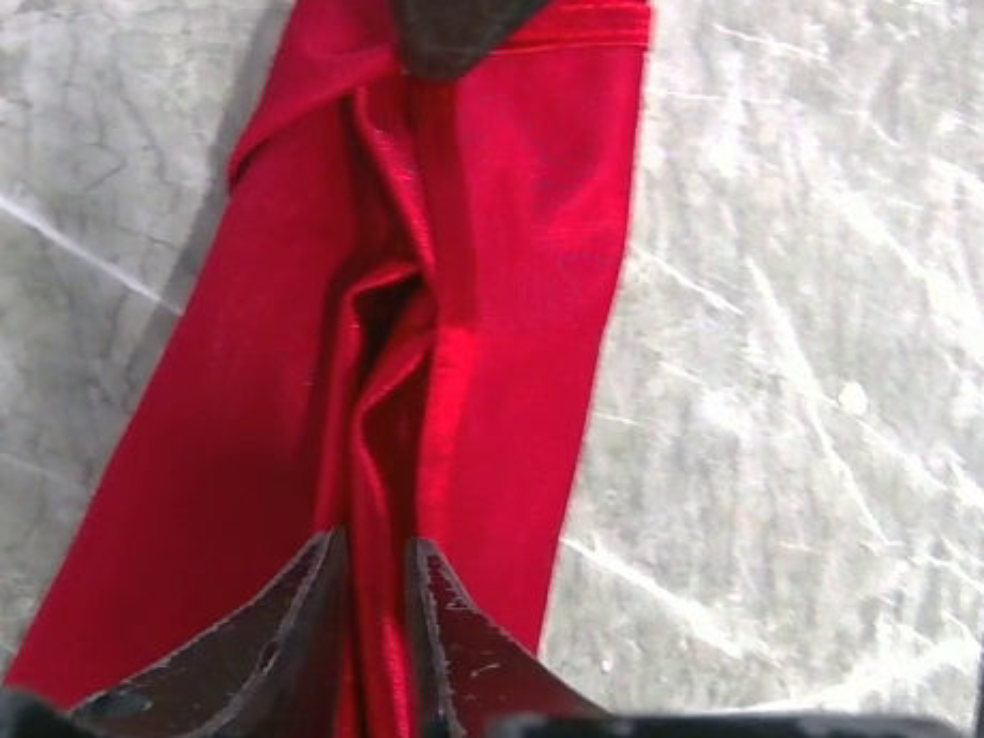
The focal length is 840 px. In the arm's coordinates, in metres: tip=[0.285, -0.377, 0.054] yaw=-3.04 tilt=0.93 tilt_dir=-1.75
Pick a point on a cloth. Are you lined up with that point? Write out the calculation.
Cloth: at (375, 373)
Spot straight below the gripper: (351, 549)
Offset right in the image ≈ 0.006 m
Offset up in the image ≈ 0.035 m
Image right, in the arm's axes = (cos(yaw), sin(yaw)) = (cos(-3.04), sin(-3.04)) = (-0.995, -0.101)
Image up, in the arm's axes = (-sin(yaw), cos(yaw)) = (0.101, -0.995)
Move = offset right × image right + offset up × image up = 0.006 × (-0.995, -0.101) + 0.035 × (0.101, -0.995) = (-0.002, -0.035) m
New position = tip + move = (0.285, -0.377) + (-0.002, -0.035) = (0.283, -0.412) m
Length of the move = √((-0.002)² + (-0.035)²) = 0.035 m
Lined up (within 0.02 m)? 0.035 ≥ 0.02, so no
